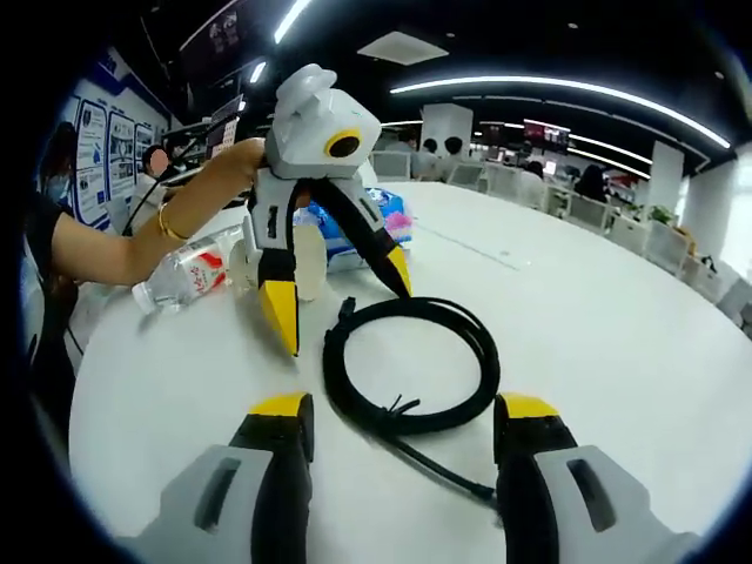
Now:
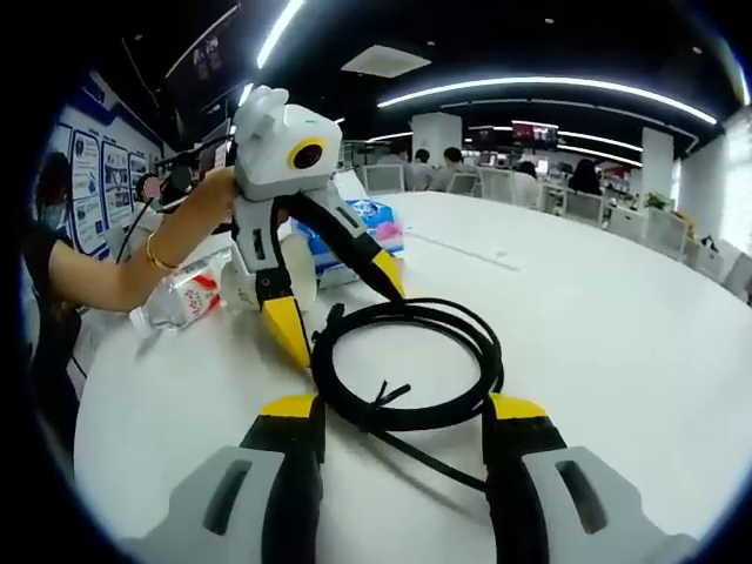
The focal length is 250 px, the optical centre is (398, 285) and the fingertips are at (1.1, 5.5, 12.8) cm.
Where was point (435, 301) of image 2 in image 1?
[442, 301]
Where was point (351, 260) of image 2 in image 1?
[367, 252]
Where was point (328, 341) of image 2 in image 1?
[339, 338]
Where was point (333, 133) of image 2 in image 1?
[372, 127]
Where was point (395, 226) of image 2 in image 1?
[404, 217]
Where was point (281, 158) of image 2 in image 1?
[319, 142]
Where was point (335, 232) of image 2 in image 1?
[355, 222]
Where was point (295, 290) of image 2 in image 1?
[297, 276]
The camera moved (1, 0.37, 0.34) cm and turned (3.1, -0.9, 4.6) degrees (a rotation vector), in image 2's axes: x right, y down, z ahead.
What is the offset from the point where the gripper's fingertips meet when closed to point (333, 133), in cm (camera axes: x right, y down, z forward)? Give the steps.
Match in image 1: (372, 127)
Lens distortion: too large to triangulate
Depth by eye ≈ 14.4 cm
Right of the camera ≈ -4.5 cm
Down from the camera ≈ -10.5 cm
From the fingertips = (right, down, depth) − fingertips = (-4.5, -10.5, 14.4) − (1.1, 5.5, 12.8) = (-5.6, -16.0, 1.6) cm
Is that point where the fingertips would close? no
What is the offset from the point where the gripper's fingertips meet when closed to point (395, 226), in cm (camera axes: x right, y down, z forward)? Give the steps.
Match in image 1: (404, 217)
Lens distortion: small
Corrected for the turn = (404, 217) rotated by (-3.1, 0.9, -4.6) degrees = (403, 231)
Shift in x = 403 − 395 = 8 px, too small to triangulate
Depth by eye ≈ 29.6 cm
Right of the camera = (x − centre x) × depth / focal length = (395 − 398) × 29.6 / 250 = -0.4 cm
Down from the camera = (y − centre y) × depth / focal length = (226 − 285) × 29.6 / 250 = -7.0 cm
From the fingertips = (right, down, depth) − fingertips = (-0.4, -7.0, 29.6) − (1.1, 5.5, 12.8) = (-1.5, -12.5, 16.8) cm
Is that point where the fingertips would close? no
